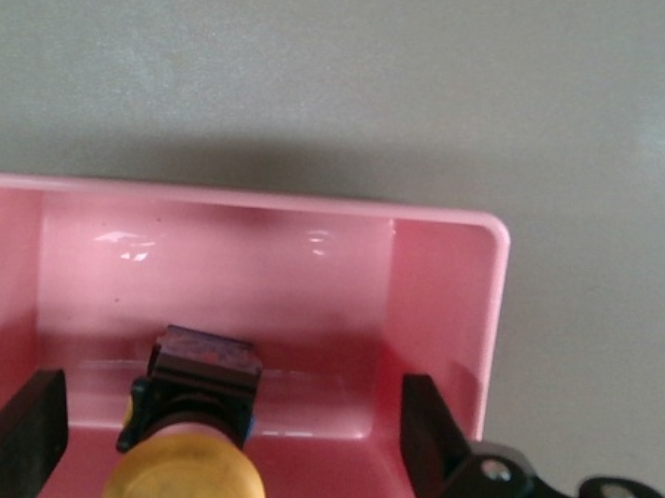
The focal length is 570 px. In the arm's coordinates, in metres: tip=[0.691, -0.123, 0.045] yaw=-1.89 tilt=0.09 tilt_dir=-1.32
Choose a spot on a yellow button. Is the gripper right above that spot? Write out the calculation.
Yellow button: pixel (185, 489)
Going straight down, the gripper lands at: (239, 388)
Error right in the image ≈ -0.013 m
Error up in the image ≈ -0.008 m
Image right, in the arm's axes = (cos(yaw), sin(yaw)) = (cos(-1.89), sin(-1.89)) = (-0.314, -0.949)
Image up, in the arm's axes = (-sin(yaw), cos(yaw)) = (0.949, -0.314)
Move = error right * image right + error up * image up = -0.013 * (-0.314, -0.949) + (-0.008) * (0.949, -0.314) = (-0.004, 0.015) m
Target = tip + move = (0.691, -0.123) + (-0.004, 0.015) = (0.687, -0.108) m
Length of the move = sqrt((-0.004)^2 + 0.015^2) = 0.016 m
Lined up (within 0.02 m)? 0.016 < 0.02, so yes
